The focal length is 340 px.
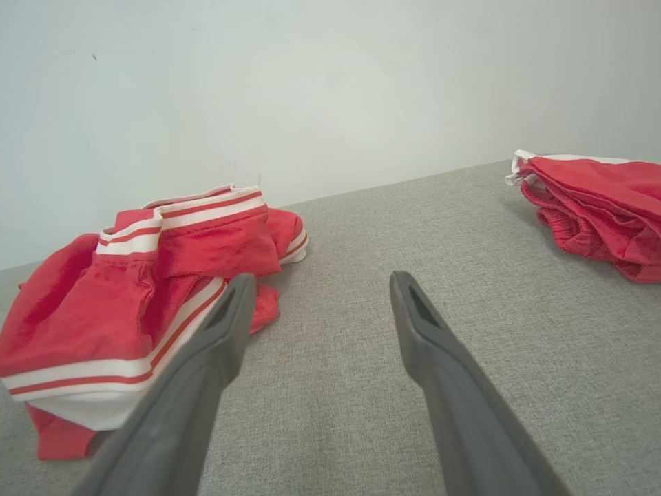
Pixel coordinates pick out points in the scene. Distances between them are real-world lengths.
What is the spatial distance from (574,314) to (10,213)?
90.0cm

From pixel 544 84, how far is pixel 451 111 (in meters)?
0.157

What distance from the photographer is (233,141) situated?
1.969 feet

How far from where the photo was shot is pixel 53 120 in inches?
22.69

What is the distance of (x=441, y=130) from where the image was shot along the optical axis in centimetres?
59.7

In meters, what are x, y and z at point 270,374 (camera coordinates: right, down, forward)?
(-0.038, 0.082, 0.212)

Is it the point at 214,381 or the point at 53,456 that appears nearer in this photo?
the point at 214,381

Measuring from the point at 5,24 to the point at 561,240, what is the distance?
79.5 cm

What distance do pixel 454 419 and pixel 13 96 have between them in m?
0.792

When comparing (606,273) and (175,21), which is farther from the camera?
(175,21)

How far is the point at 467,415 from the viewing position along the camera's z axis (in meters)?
0.062

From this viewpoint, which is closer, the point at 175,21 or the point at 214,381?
the point at 214,381

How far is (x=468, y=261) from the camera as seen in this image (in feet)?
0.878

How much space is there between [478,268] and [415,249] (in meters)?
0.057

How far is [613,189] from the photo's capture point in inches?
9.06

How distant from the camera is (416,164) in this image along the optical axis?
623 millimetres

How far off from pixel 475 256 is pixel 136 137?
0.588 metres

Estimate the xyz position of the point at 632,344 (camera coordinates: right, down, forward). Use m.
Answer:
(0.174, 0.055, 0.181)

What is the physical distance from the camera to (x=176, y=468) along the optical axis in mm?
56

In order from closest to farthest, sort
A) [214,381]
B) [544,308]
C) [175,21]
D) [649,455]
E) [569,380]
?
[214,381]
[649,455]
[569,380]
[544,308]
[175,21]

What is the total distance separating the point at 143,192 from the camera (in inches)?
25.02

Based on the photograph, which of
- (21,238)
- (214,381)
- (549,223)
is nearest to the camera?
(214,381)

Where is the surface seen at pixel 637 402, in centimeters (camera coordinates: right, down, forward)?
(15.7, 7.8, 15.6)
